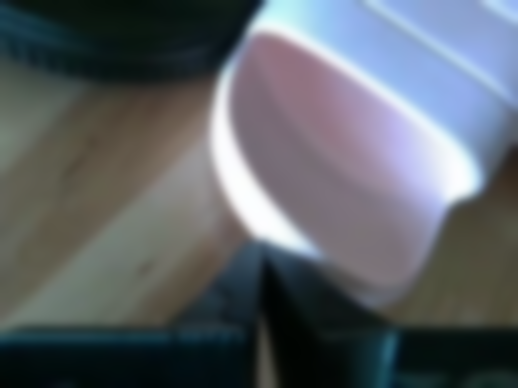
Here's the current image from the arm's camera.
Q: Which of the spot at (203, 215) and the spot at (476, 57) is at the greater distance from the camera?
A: That would be the spot at (203, 215).
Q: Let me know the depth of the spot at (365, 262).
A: The camera is 10.7 centimetres from the spot at (365, 262).
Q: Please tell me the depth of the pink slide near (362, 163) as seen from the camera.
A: The pink slide near (362, 163) sits about 12.3 centimetres away.
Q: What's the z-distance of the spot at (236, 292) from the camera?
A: The camera is 6.9 centimetres from the spot at (236, 292).
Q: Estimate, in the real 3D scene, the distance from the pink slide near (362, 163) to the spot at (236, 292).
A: Around 7.3 centimetres, point to point.
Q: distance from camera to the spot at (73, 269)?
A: Estimated at 10.5 centimetres.
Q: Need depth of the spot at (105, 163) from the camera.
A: It's roughly 11.9 centimetres from the lens.
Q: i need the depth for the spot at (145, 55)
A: I'd estimate 11.2 centimetres.
